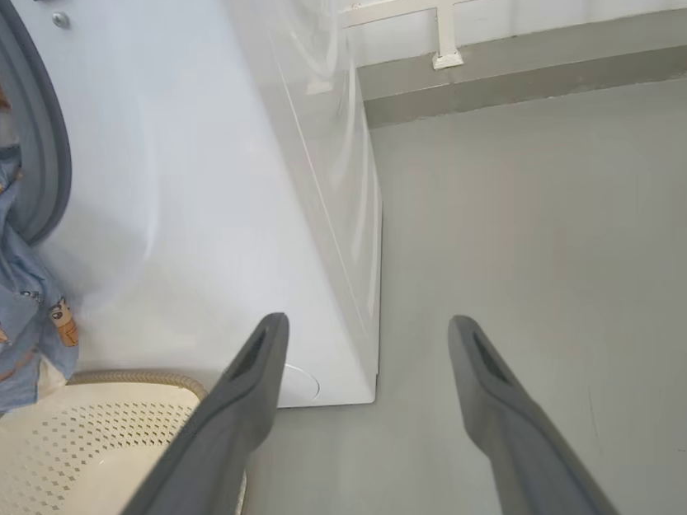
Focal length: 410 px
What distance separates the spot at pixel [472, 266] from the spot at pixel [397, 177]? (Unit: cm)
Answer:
25.7 centimetres
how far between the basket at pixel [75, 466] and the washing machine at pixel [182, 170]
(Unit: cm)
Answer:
41.4 centimetres
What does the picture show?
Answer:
A gripper is in front of a white front-loading washing machine with blue patterned fabric hanging from its door opening, above a cream perforated basket on a grey floor.
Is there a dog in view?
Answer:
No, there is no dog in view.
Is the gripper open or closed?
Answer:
It is open.
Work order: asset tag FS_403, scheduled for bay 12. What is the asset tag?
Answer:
The asset tag is FS_403.
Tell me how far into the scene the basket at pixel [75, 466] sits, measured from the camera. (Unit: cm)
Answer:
45.1 centimetres
